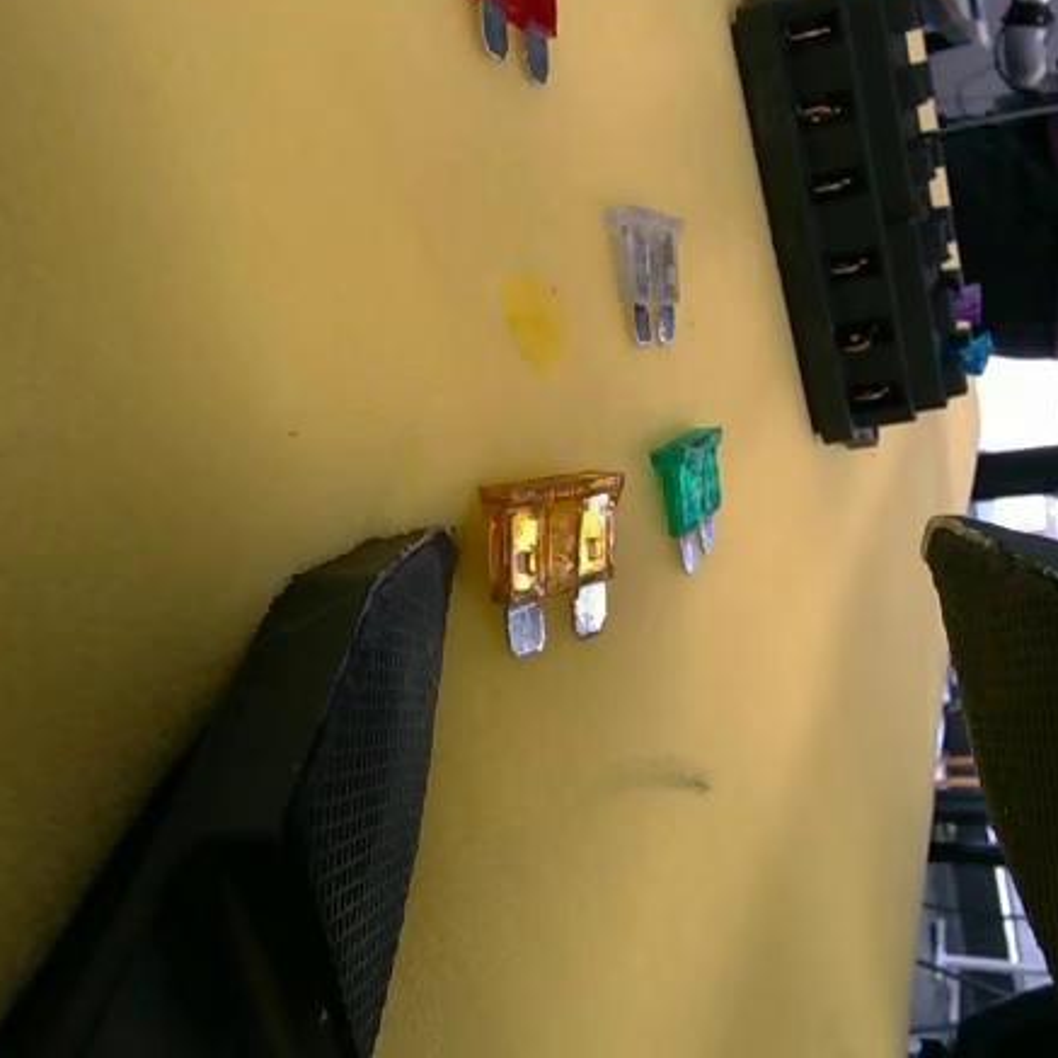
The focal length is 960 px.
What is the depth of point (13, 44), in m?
0.06
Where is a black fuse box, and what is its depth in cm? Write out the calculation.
Location: (831, 83)
Edges: (769, 209), (932, 177)
Size in pixels = sqrt((932 - 769)^2 + (209 - 177)^2) = 166 px
Actual size ≈ 3.7 cm
Depth = focal length * actual size / size in pixels = 960 * 3.7 / 166 = 21.4 cm
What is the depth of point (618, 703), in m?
0.12
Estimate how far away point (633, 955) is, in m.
0.12
